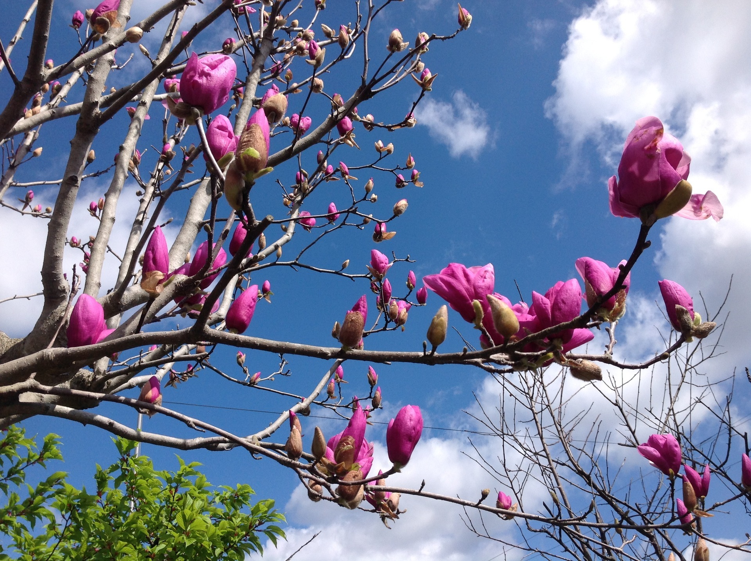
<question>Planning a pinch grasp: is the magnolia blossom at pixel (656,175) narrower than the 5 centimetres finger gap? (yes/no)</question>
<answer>No.</answer>
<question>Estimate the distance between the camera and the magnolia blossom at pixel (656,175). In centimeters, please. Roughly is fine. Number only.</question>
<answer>54</answer>
